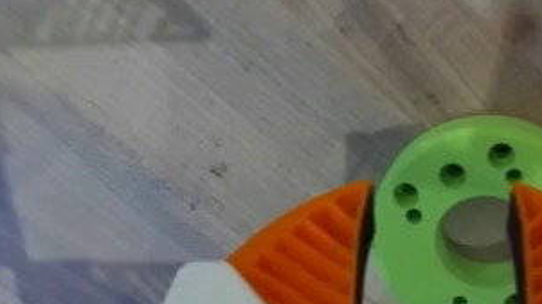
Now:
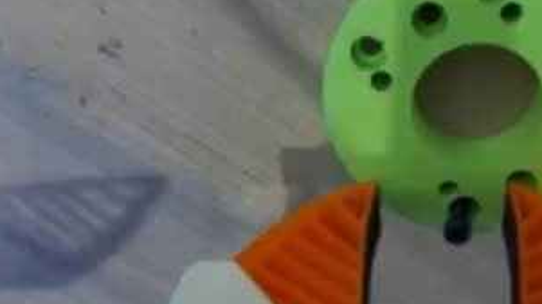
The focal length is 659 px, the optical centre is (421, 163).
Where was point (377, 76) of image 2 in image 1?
[411, 212]
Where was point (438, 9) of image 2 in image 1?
[460, 168]
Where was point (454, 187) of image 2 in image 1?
[465, 302]
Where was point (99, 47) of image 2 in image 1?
[211, 169]
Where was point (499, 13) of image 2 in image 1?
[505, 176]
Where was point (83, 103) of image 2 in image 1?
[193, 207]
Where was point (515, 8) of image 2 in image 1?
[517, 172]
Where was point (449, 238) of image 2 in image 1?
out of view
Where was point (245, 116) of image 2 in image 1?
hidden
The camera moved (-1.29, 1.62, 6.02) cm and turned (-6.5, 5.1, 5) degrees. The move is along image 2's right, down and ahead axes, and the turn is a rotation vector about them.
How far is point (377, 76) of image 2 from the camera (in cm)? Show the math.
In image 1: (411, 212)
Lens distortion: small
With the camera's turn undone = (411, 212) rotated by (6.5, -5.1, -5) degrees = (353, 140)
Shift in y = 140 − 76 = 64 px
Pixels from centre = 140 − 163 = -23 px
Depth = (focal length × move down − pixels from centre × move ahead) / shift = (659 × 1.62 − (-23) × 6.02) / 64 = (1067.58 − (-138.46)) / 64 = 1206.04 / 64 = 18.8 cm
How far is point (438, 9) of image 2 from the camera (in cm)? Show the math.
In image 1: (460, 168)
Lens distortion: small
With the camera's turn undone = (460, 168) rotated by (6.5, -5.1, -5) degrees = (398, 92)
Shift in y = 92 − 9 = 83 px
Pixels from centre = 92 − 163 = -71 px
Depth = (focal length × move down − pixels from centre × move ahead) / shift = (659 × 1.62 − (-71) × 6.02) / 83 = (1067.58 − (-427.42)) / 83 = 1495 / 83 = 18.0 cm
